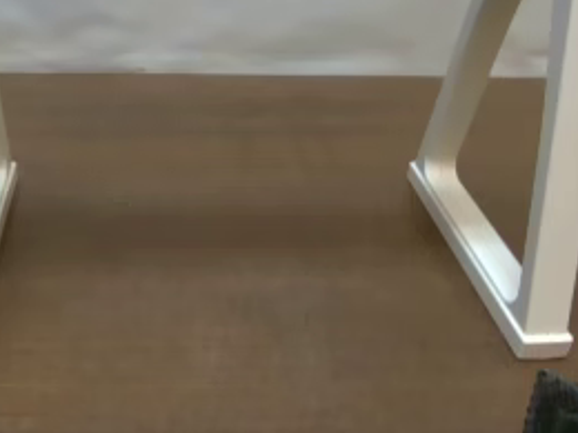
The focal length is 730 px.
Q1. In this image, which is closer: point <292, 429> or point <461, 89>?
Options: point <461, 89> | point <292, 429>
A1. point <292, 429>

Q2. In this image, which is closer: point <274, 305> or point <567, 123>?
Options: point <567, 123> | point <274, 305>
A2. point <567, 123>

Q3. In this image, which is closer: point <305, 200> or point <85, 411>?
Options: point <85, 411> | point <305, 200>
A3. point <85, 411>

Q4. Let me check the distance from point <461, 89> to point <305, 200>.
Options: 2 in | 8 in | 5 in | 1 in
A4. 5 in

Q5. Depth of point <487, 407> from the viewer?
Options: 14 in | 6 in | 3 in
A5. 14 in

